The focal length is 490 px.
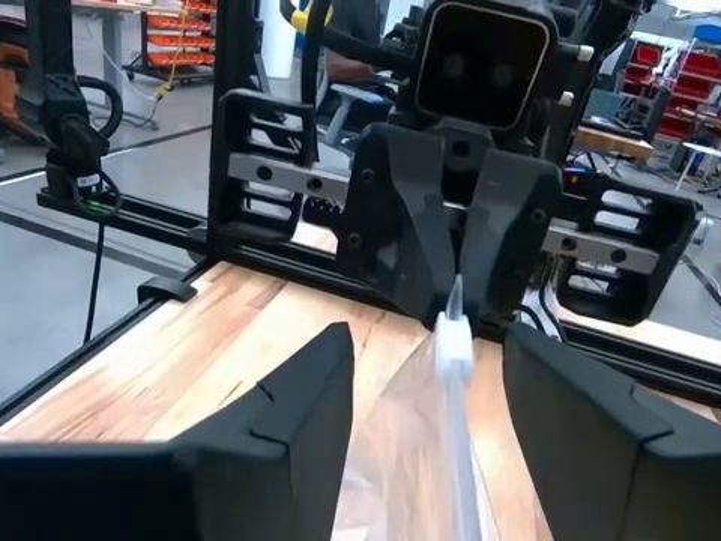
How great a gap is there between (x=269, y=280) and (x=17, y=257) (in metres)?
1.638

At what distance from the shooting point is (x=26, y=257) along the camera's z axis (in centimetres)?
182.4

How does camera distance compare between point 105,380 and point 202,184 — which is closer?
point 105,380

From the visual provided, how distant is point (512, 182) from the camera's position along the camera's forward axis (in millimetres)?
162

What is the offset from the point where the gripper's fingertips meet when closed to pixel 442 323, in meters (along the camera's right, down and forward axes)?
(0.004, -0.005, 0.006)

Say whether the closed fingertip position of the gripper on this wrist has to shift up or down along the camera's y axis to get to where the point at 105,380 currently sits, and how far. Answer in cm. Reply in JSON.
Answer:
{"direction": "down", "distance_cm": 7.9}

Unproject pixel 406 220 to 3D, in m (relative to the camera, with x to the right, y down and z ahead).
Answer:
(0.014, -0.016, 0.150)

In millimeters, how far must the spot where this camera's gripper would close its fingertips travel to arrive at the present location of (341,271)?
84

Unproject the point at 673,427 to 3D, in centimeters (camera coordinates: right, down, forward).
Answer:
(4.0, 2.0, 6.0)

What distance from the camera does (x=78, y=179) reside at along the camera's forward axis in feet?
2.198

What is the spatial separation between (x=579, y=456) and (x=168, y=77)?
13.632ft

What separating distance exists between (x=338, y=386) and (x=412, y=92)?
0.143 metres

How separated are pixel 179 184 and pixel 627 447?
2.852 meters

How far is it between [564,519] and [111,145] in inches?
135.36

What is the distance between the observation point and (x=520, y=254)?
171 mm

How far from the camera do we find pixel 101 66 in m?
3.340

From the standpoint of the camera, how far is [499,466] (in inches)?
16.68

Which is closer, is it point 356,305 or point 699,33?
point 356,305

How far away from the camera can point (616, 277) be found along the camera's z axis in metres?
0.200

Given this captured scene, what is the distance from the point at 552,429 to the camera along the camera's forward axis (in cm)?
8.1

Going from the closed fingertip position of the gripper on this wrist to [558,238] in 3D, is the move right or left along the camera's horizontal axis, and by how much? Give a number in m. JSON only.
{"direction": "right", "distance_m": 0.062}

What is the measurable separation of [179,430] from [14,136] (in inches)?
118.14

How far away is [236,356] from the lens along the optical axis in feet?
1.620

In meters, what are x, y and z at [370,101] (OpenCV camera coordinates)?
(0.054, -0.881, 2.515)

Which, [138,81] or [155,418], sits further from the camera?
[138,81]

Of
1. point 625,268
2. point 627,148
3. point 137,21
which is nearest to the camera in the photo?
point 625,268

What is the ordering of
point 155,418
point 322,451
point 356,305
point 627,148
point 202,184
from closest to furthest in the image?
point 322,451, point 155,418, point 356,305, point 627,148, point 202,184
